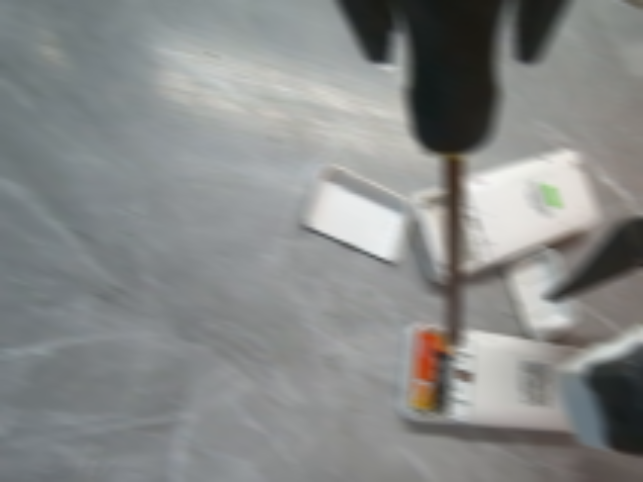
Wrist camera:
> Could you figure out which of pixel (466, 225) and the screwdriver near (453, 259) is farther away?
Pixel (466, 225)
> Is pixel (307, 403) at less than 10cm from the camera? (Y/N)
N
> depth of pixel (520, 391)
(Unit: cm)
Roughly 25.7cm
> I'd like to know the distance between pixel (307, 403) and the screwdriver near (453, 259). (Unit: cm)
Roughly 14.7cm
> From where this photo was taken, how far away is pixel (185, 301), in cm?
Roughly 25.8cm
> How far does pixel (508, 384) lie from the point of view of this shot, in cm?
Roughly 25.7cm
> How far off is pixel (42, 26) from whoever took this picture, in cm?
Roughly 28.0cm
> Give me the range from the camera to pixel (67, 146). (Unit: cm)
Roughly 26.8cm
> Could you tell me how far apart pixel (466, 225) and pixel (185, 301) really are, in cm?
Roughly 16.2cm
